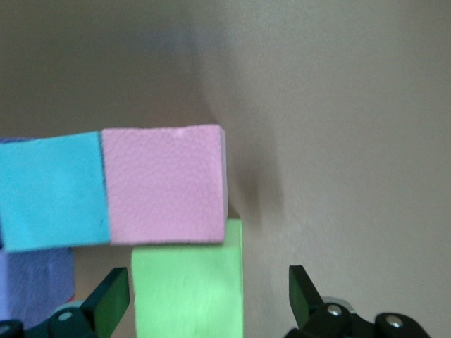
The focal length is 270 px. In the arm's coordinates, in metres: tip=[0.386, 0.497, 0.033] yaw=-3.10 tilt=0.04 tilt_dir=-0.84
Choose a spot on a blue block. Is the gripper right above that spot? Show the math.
Blue block: at (52, 182)
Spot straight below the gripper: (209, 269)
Error right in the image: about -0.080 m
Error up in the image: about 0.056 m
Image right, in the arm's axes = (cos(yaw), sin(yaw)) = (cos(-3.10), sin(-3.10)) = (-0.999, -0.042)
Image up, in the arm's axes = (-sin(yaw), cos(yaw)) = (0.042, -0.999)
Move = error right * image right + error up * image up = -0.080 * (-0.999, -0.042) + 0.056 * (0.042, -0.999) = (0.082, -0.053) m
Goal = tip + move = (0.386, 0.497) + (0.082, -0.053) = (0.468, 0.444) m
Distance to move = sqrt(0.082^2 + (-0.053)^2) = 0.098 m
Lined up (within 0.02 m)? 0.098 >= 0.02, so no
